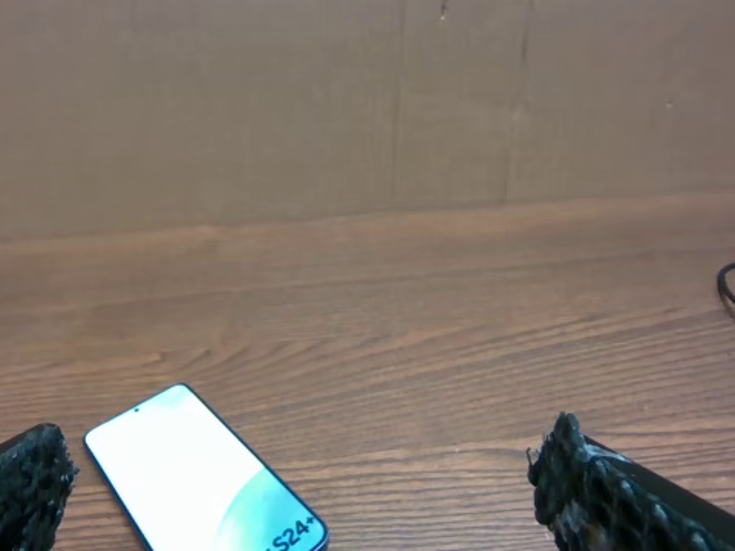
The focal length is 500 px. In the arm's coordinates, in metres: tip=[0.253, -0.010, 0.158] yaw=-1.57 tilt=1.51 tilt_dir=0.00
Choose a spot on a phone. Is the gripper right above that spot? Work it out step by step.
Phone: pixel (204, 496)
Going straight down, the gripper lands: below the image
Error right in the image ≈ -0.062 m
Error up in the image ≈ 0.111 m
Image right, in the arm's axes = (cos(yaw), sin(yaw)) = (cos(-1.57), sin(-1.57)) = (0.001, -1.000)
Image up, in the arm's axes = (-sin(yaw), cos(yaw)) = (1.000, 0.001)
Move = error right × image right + error up × image up = -0.062 × (0.001, -1.000) + 0.111 × (1.000, 0.001) = (0.111, 0.062) m
New position = tip + move = (0.253, -0.010) + (0.111, 0.062) = (0.364, 0.052) m
Distance to move = √(0.111² + 0.062²) = 0.127 m
Lined up (within 0.02 m)? 0.127 ≥ 0.02, so no
